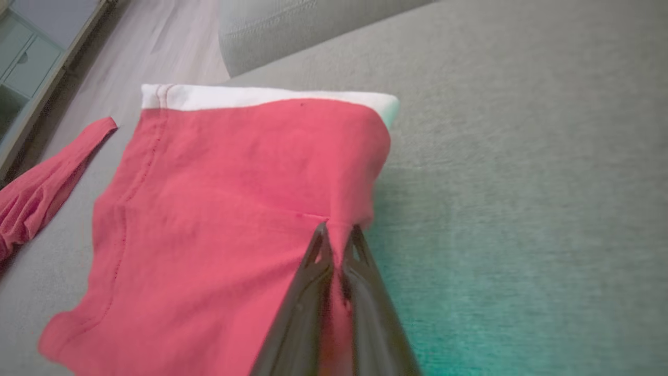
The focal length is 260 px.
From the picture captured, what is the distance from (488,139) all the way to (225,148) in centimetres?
13.4

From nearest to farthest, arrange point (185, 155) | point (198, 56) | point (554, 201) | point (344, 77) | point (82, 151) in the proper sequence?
point (554, 201) → point (185, 155) → point (344, 77) → point (82, 151) → point (198, 56)

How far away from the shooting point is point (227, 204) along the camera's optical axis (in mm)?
123

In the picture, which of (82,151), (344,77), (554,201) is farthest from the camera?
(82,151)

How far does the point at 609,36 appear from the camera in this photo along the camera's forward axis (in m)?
0.131

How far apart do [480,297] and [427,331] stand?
26mm

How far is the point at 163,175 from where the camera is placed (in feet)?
0.455

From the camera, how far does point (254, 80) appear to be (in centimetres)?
24.6

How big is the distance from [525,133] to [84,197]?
39.9 centimetres

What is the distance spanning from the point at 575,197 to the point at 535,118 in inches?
1.75

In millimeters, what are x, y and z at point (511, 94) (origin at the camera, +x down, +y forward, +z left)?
(-62, 136, -96)

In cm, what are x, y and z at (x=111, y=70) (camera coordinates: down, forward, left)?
(-86.6, 154.6, 139.5)

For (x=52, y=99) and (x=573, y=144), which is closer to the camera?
(x=573, y=144)

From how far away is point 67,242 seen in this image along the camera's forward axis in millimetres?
250

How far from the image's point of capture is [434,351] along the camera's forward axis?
105mm

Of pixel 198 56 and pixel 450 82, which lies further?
pixel 198 56

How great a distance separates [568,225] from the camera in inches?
4.10

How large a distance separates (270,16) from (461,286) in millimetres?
438

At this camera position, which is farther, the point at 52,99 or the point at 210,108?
the point at 52,99

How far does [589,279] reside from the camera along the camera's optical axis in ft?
0.313

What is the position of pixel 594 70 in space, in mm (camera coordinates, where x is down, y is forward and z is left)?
(-72, 125, -135)

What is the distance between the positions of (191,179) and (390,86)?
13.5 cm

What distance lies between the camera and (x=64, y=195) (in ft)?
0.961
